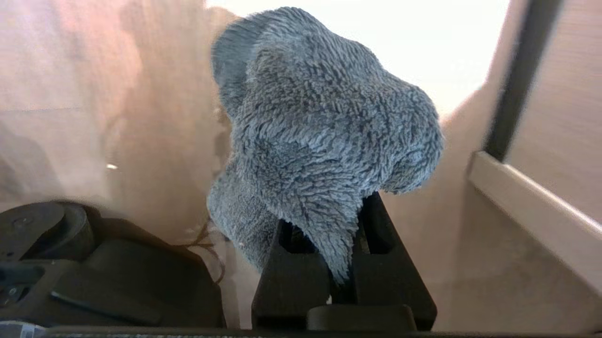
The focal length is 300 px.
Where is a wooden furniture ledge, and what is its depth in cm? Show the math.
Pixel: (526, 202)
Edge pixels: (530, 234), (561, 198)
Span in the image = sqrt((561 - 530)**2 + (234 - 198)**2) = 48 px
Real span ~ 6.4 cm
Depth = focal length * real span / span in the image = 300 * 6.4 / 48 = 40.0 cm
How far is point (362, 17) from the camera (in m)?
0.416
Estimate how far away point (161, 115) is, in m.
0.440
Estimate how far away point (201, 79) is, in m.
0.425
